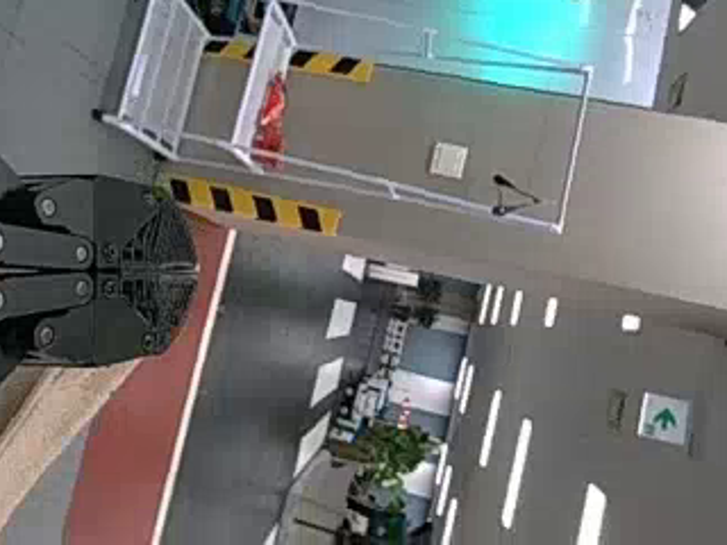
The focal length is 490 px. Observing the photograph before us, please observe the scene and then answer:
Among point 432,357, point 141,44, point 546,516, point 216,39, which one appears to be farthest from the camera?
point 432,357

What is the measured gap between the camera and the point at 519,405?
6660 mm

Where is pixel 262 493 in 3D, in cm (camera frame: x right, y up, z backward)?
(-104.3, -228.7, -506.2)

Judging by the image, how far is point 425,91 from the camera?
1.913 metres

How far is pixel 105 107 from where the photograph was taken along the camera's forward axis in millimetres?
1667

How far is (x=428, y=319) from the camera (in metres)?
14.755

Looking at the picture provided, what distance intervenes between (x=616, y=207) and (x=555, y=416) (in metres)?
3.804

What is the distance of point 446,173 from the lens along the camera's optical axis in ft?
6.109

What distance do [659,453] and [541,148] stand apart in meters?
2.116

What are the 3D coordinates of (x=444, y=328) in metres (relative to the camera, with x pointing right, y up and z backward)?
(2.411, -1.664, -14.769)

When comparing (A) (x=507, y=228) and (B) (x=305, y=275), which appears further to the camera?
(B) (x=305, y=275)

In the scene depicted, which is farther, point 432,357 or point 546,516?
point 432,357

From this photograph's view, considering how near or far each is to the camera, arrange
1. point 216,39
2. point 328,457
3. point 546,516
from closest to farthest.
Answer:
point 216,39 → point 546,516 → point 328,457

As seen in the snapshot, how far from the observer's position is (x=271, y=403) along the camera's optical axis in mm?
4700

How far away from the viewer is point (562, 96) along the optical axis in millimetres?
1848

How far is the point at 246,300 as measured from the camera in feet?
11.389

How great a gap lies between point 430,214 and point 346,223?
1.065 feet

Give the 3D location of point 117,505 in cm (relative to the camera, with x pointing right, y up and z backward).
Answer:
(-127.6, -120.7, -252.6)

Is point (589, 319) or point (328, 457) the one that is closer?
point (589, 319)

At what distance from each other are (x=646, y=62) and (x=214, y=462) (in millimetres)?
3534

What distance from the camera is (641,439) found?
10.139ft

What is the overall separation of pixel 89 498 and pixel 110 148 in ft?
5.518

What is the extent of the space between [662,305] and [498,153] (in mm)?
872
